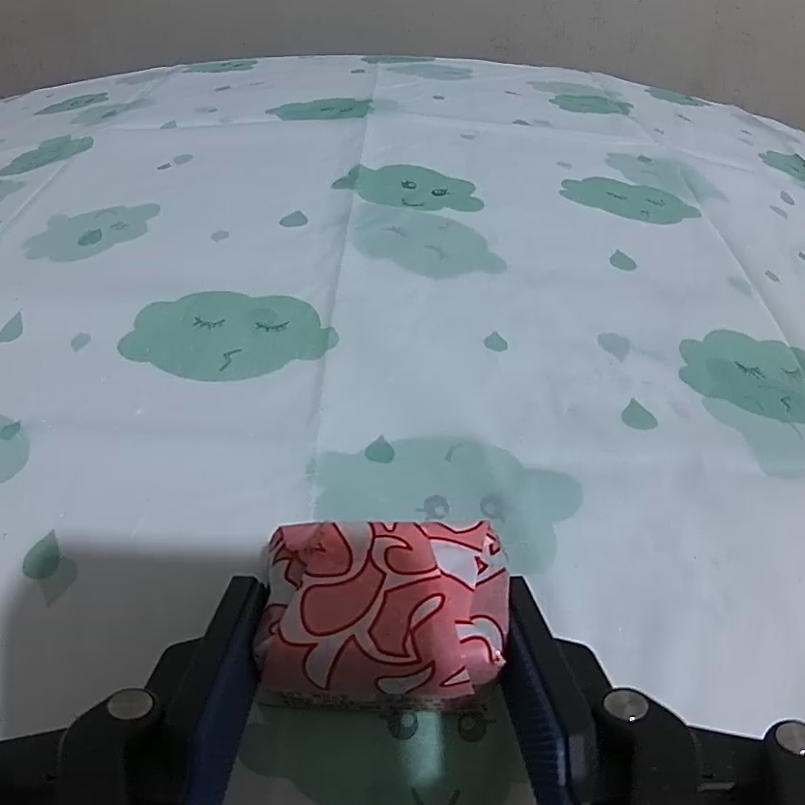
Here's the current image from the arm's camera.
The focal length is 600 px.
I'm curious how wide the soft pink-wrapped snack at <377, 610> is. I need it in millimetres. 43
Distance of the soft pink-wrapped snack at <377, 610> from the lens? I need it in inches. 4
